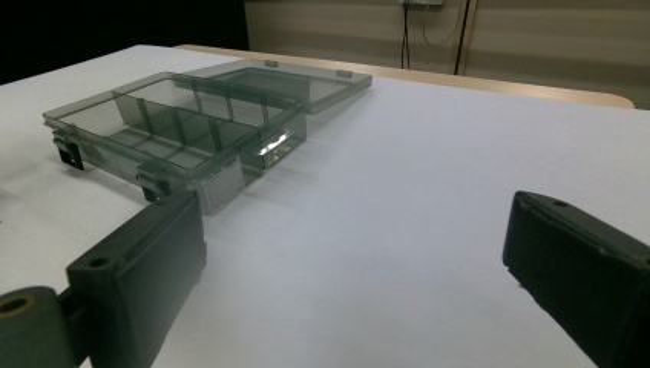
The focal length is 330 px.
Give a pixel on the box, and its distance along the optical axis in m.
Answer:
[190, 128], 0.291 m

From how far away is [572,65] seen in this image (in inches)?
49.95

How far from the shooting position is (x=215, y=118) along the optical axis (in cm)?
26.5

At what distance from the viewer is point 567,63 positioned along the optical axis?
127.3 cm

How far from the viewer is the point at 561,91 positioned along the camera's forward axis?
42.3 cm

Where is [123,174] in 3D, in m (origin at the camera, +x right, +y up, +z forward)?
(-0.160, 0.007, 0.263)

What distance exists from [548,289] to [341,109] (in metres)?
0.304

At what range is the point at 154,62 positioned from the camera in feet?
1.806

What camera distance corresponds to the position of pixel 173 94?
0.385 m

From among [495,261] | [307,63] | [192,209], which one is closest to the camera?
[192,209]

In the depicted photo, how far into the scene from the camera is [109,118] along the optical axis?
13.20 inches

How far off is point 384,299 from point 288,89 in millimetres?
307

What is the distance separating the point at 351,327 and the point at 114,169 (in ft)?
0.744

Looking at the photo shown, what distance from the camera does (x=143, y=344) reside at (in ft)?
0.214

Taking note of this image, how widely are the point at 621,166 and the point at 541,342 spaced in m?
0.184

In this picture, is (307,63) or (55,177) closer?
(55,177)

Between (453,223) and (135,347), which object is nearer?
(135,347)

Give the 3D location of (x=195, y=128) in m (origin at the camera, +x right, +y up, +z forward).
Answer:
(-0.111, 0.048, 0.287)
